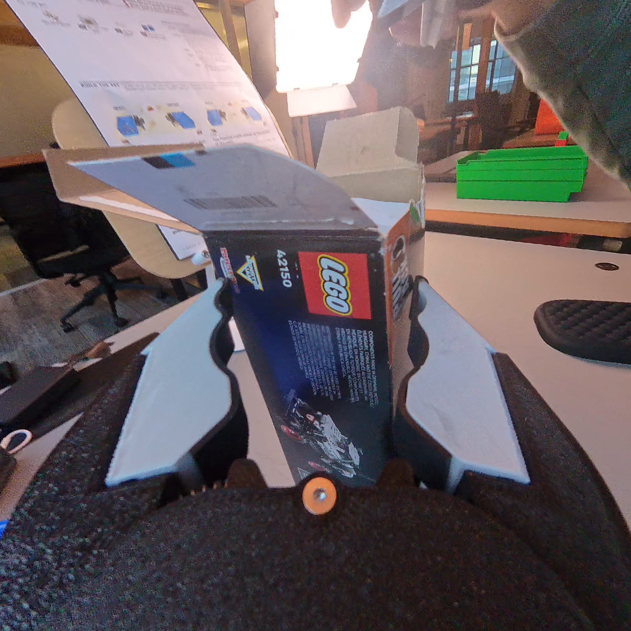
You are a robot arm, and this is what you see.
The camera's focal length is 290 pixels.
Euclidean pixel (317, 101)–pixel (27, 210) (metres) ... 2.00
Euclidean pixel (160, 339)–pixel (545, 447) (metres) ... 0.11
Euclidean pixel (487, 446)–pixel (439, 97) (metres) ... 5.61
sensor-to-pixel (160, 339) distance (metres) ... 0.10
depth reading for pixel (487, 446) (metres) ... 0.06
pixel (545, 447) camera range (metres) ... 0.06
